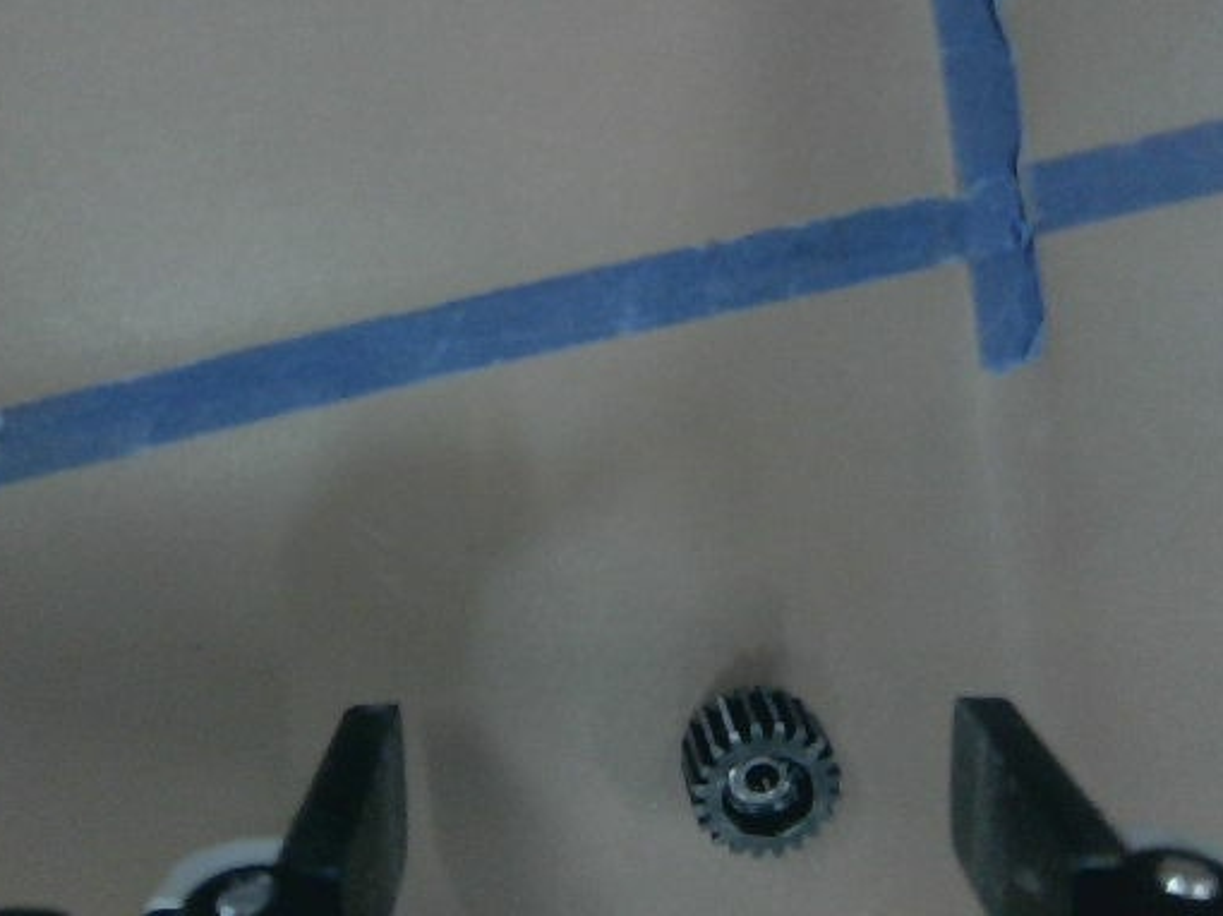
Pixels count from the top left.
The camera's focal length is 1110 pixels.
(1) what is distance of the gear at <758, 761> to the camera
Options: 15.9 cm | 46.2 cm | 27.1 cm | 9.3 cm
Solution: 15.9 cm
